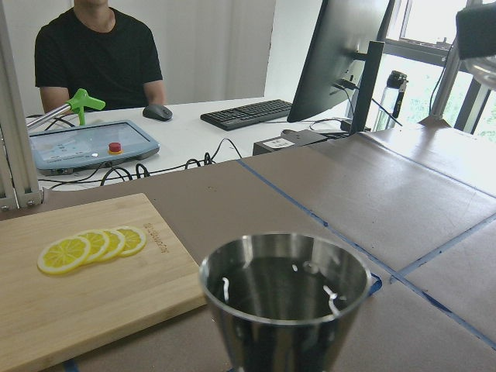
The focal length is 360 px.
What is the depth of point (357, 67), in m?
1.084
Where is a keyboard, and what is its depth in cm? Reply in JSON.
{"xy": [240, 116], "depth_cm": 129.1}
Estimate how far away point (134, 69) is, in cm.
146.0
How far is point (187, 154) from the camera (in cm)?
100.0
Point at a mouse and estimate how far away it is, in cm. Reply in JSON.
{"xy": [156, 111], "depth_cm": 121.7}
